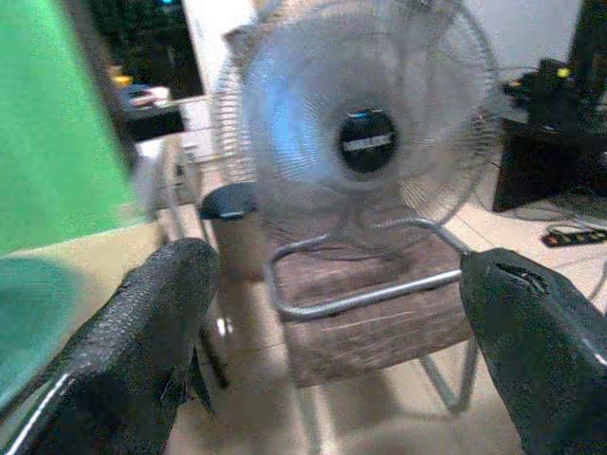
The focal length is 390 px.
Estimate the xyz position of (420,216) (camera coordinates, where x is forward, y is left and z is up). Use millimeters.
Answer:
(673, -200, 22)

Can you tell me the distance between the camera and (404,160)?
0.552 m

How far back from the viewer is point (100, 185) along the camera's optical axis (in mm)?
406

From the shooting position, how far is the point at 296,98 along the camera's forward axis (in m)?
0.522

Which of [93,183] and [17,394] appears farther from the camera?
[93,183]

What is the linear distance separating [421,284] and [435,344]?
4.59 inches

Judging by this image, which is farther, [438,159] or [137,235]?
[438,159]

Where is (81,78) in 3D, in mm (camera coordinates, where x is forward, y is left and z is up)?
(347, 204, 138)

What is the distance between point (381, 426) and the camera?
2.779 feet

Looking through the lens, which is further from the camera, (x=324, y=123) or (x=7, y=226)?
(x=324, y=123)

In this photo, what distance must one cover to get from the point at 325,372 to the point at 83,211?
1.464 feet

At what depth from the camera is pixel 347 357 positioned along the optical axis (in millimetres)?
646

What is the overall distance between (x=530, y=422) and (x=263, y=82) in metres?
0.516

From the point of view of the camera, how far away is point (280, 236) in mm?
774

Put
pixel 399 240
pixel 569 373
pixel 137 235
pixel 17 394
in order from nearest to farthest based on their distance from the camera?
pixel 569 373 → pixel 17 394 → pixel 137 235 → pixel 399 240

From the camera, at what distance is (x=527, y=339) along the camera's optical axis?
0.242 ft

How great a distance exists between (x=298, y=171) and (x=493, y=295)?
496mm

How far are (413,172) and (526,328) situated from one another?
521mm

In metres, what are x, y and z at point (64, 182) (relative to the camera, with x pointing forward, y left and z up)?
(0.396, 0.250, 0.048)

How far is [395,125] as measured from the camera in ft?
1.730

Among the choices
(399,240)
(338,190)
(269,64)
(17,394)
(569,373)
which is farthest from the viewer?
(399,240)

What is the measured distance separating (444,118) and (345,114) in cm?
13.8

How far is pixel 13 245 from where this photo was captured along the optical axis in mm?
419
